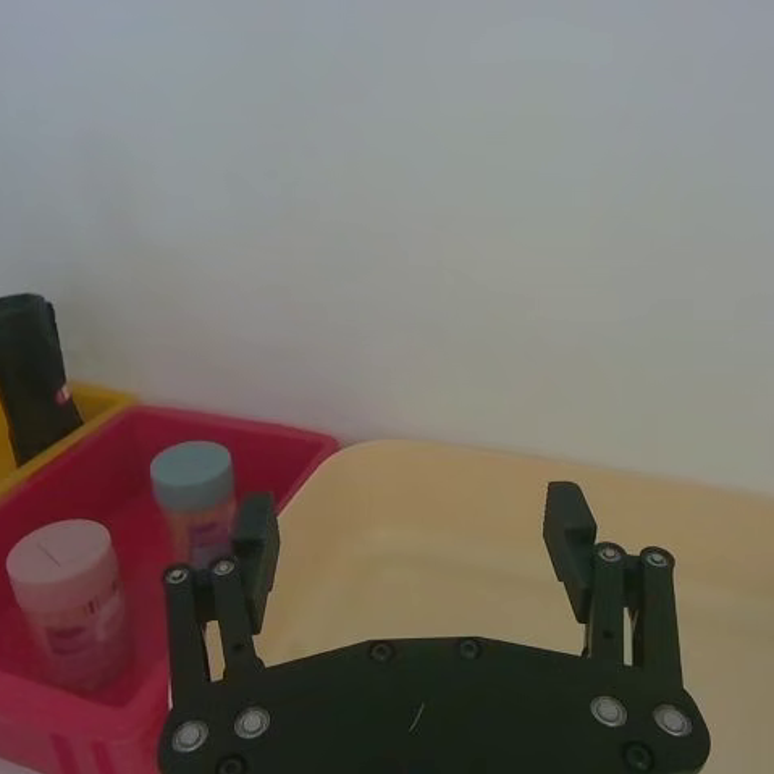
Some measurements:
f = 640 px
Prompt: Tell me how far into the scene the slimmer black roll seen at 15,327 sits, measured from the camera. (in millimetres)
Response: About 413 mm from the camera.

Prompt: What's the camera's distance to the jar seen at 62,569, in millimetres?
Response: Roughly 309 mm.

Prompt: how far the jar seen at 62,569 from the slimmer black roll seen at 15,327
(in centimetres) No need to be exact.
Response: It comes to 19 cm.

